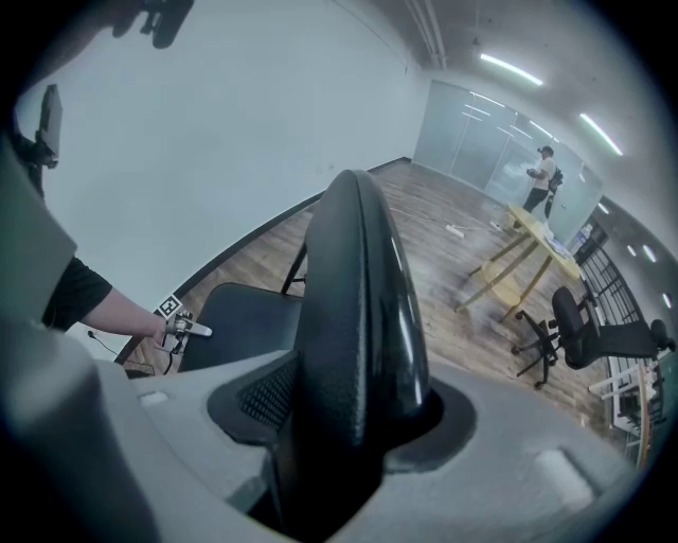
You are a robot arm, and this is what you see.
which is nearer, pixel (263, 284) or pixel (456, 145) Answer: pixel (263, 284)
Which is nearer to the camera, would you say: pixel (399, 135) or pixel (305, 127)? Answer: pixel (305, 127)
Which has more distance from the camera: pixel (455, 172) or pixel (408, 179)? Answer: pixel (455, 172)
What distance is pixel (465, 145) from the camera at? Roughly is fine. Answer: 8 feet
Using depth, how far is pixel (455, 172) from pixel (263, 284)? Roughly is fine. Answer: 15 feet
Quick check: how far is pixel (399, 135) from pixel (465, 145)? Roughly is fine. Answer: 5 feet
